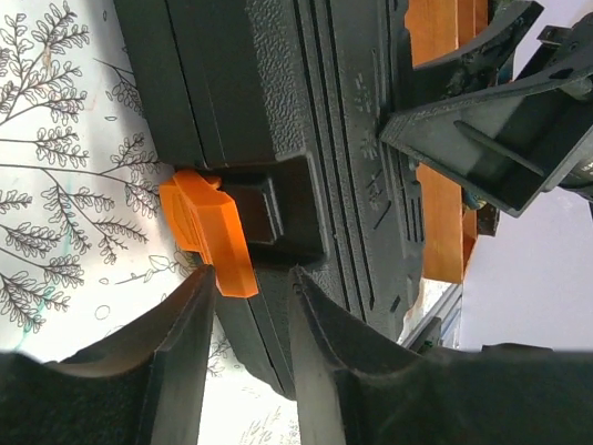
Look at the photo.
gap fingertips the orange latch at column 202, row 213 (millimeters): 26
